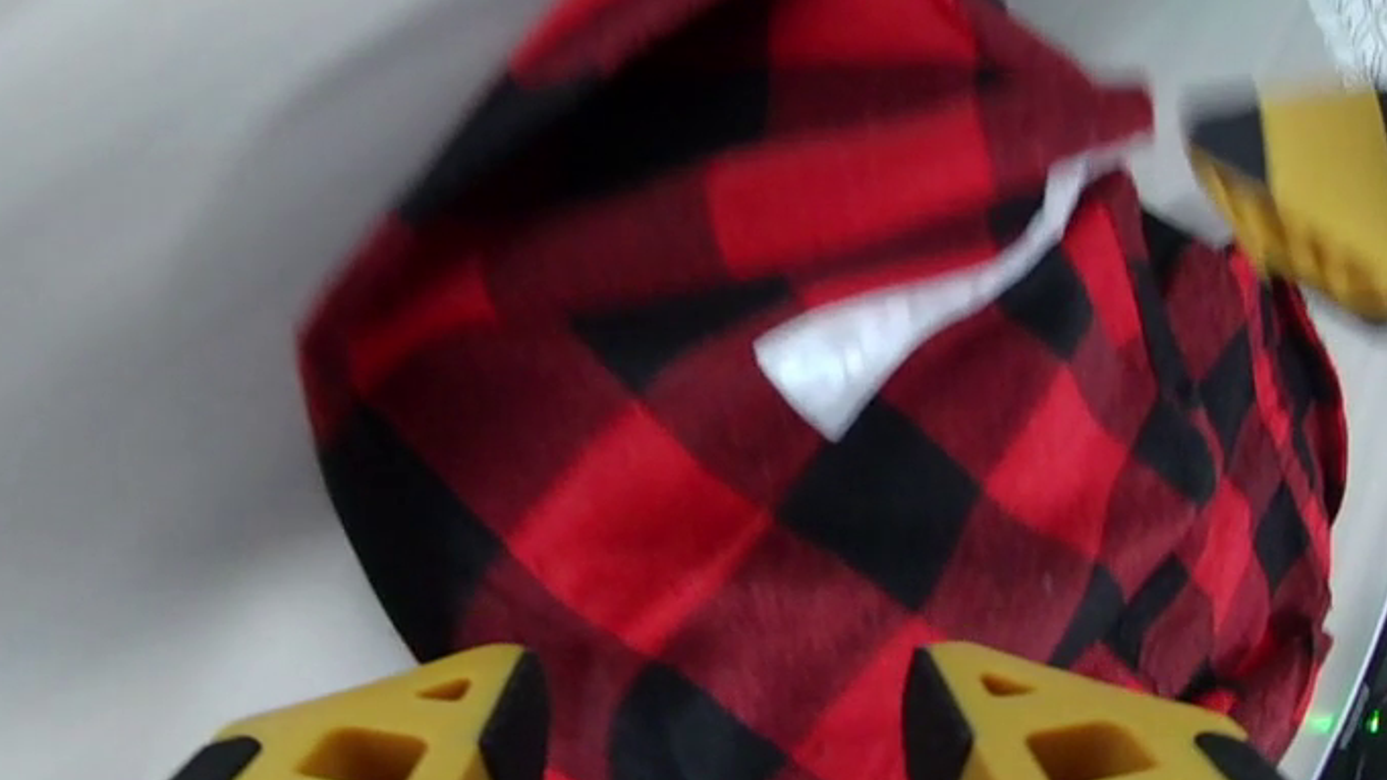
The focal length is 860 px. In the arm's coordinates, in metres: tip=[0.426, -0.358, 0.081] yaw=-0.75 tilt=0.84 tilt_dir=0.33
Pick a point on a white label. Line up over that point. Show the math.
White label: pixel (864, 345)
Where the gripper would land: (562, 631)
Error right in the image ≈ 0.066 m
Error up in the image ≈ 0.056 m
Image right, in the arm's axes = (cos(yaw), sin(yaw)) = (cos(-0.75), sin(-0.75)) = (0.732, -0.682)
Image up, in the arm's axes = (-sin(yaw), cos(yaw)) = (0.682, 0.732)
Move = error right · image right + error up · image up = 0.066 · (0.732, -0.682) + 0.056 · (0.682, 0.732) = (0.087, -0.004) m
Goal = tip + move = (0.426, -0.358) + (0.087, -0.004) = (0.513, -0.362) m
Length of the move = √(0.087² + (-0.004)²) = 0.087 m
Lined up before moving (within 0.02 m)? 0.087 ≥ 0.02, so no
